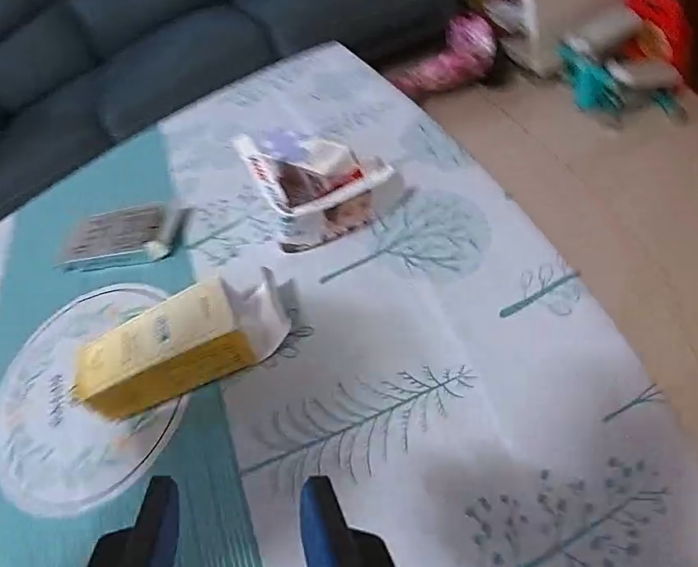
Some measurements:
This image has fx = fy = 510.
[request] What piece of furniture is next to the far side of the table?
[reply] A dark sofa is next to the table.
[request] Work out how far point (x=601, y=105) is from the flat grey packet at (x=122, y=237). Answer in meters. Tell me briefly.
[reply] roughly 1.496 meters
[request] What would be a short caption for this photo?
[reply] Gripper above a cluttered living room table
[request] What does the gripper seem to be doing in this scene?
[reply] It seems to be reaching over a table to pick up or tidy items.
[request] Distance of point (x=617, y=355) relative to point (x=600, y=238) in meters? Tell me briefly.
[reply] ~0.971 meters
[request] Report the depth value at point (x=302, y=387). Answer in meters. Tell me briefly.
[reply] Around 0.295 meters.
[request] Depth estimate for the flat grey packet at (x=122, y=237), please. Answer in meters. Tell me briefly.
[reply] The flat grey packet at (x=122, y=237) sits about 0.399 meters away.
